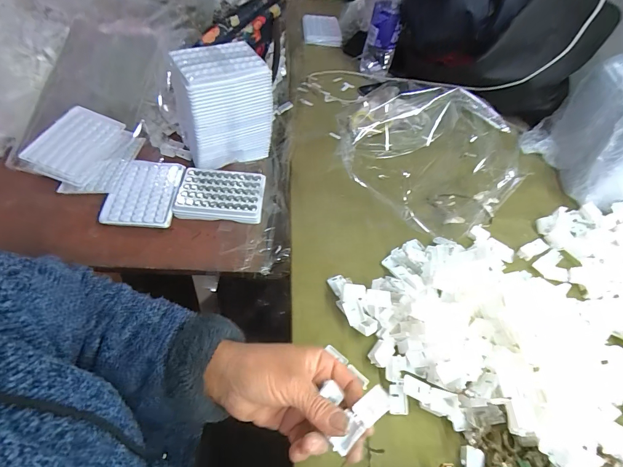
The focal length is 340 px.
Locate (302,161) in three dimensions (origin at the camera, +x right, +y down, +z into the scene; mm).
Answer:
(-14, -119, 573)

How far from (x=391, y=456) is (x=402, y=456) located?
0.038ft

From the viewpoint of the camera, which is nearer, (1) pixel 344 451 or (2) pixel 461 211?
(1) pixel 344 451

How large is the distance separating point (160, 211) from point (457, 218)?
0.44 metres

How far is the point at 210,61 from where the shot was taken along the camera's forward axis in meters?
0.49

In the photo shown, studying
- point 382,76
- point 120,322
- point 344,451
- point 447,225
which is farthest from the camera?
point 382,76

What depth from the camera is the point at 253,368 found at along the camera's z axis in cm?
27.9

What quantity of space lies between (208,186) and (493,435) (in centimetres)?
47.9

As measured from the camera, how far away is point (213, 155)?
1.843ft

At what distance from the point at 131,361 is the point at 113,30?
2.355 feet

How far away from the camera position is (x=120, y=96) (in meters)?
0.63

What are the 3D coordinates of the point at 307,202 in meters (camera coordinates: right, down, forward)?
(-0.007, -0.048, 0.529)

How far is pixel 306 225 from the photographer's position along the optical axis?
49.4 centimetres

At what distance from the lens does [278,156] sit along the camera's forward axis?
0.61 metres

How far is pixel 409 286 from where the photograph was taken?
40.3cm

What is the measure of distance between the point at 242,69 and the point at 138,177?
0.24 metres

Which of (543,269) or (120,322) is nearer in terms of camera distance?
(120,322)

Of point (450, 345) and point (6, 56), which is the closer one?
point (450, 345)

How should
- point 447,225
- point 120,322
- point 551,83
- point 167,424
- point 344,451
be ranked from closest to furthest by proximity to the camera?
1. point 344,451
2. point 120,322
3. point 167,424
4. point 447,225
5. point 551,83

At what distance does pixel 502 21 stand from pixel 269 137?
42.2cm

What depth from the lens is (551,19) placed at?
562mm

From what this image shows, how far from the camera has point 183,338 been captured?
0.972 feet

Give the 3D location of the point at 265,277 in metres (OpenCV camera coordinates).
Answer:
(-0.066, 0.062, 0.489)
